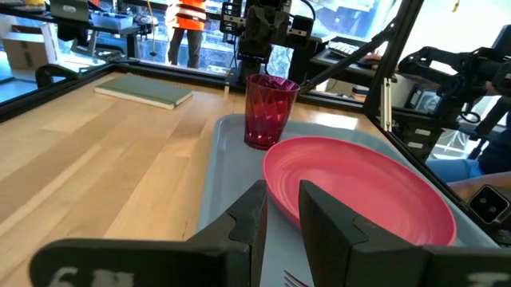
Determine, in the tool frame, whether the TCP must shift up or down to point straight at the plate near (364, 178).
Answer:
Down.
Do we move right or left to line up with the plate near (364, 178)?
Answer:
Right.
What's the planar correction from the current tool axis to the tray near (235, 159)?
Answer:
Left 2 inches, down 4 inches.
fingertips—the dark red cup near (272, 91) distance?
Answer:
12 inches.
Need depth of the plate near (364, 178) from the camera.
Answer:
17 inches.
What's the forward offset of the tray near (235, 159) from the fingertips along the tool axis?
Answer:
12 inches.
